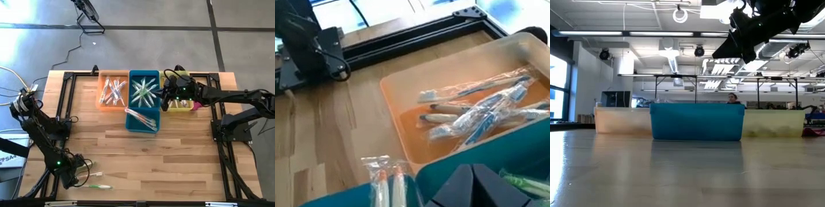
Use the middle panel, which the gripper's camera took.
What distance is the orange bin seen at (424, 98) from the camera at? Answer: About 45.2 centimetres.
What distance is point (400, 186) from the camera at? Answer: About 27.9 centimetres.
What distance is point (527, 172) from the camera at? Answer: About 32.3 centimetres.
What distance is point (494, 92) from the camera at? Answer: About 42.2 centimetres.
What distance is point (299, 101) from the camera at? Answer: About 55.9 centimetres.
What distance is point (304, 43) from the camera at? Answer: About 54.5 centimetres.
